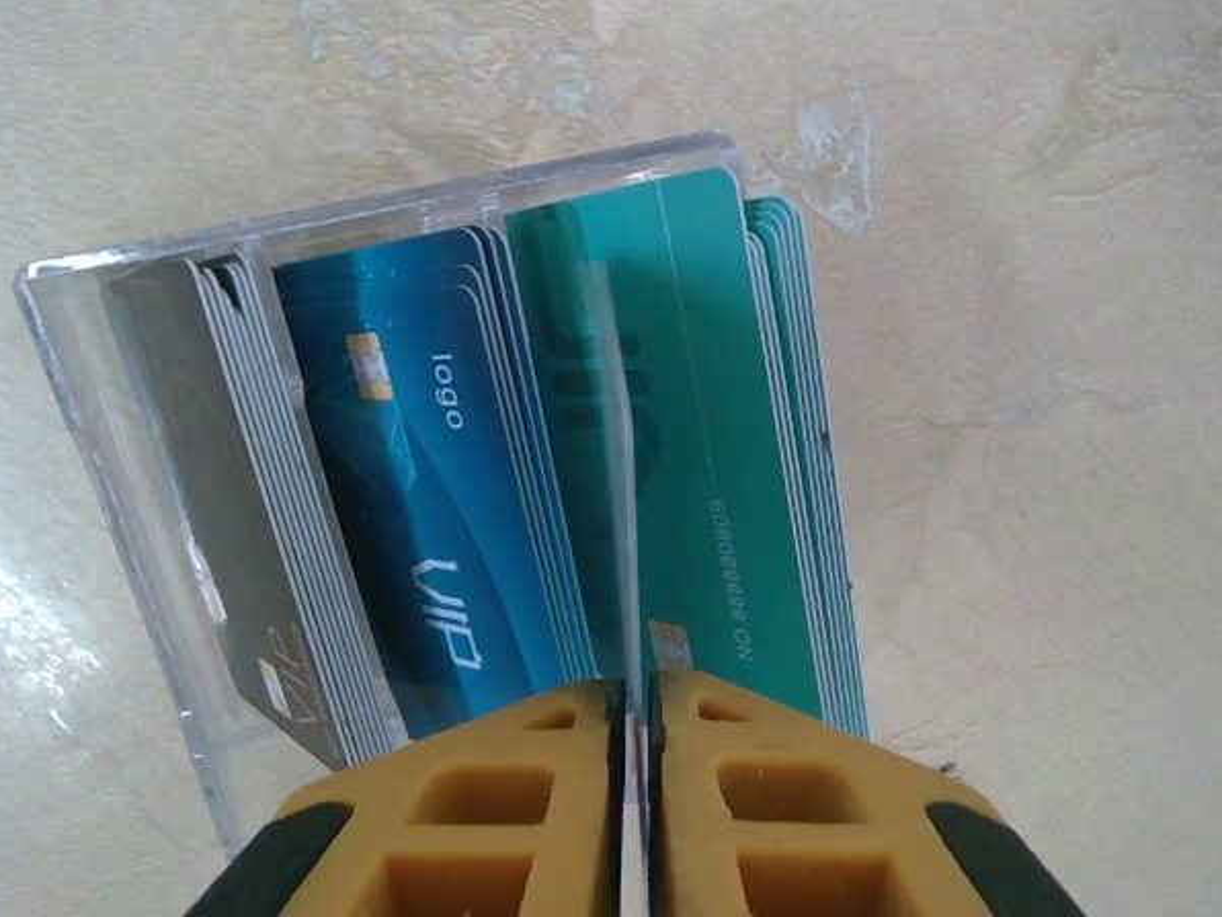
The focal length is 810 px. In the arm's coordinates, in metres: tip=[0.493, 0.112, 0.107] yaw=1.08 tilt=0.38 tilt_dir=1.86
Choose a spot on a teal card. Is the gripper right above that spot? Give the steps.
Teal card: pixel (722, 569)
Going straight down, the gripper lands at: (587, 606)
Offset right in the picture ≈ 0.020 m
Offset up in the picture ≈ 0.006 m
Picture right, in the arm's axes = (cos(yaw), sin(yaw)) = (cos(1.08), sin(1.08)) = (0.471, 0.882)
Picture up, in the arm's axes = (-sin(yaw), cos(yaw)) = (-0.882, 0.471)
Move = offset right × picture right + offset up × picture up = 0.020 × (0.471, 0.882) + 0.006 × (-0.882, 0.471) = (0.004, 0.020) m
Goal = tip + move = (0.493, 0.112) + (0.004, 0.020) = (0.497, 0.132) m
Length of the move = √(0.004² + 0.020²) = 0.02040 m
Lined up (within 0.02 m)? 0.02040 ≥ 0.02, so no
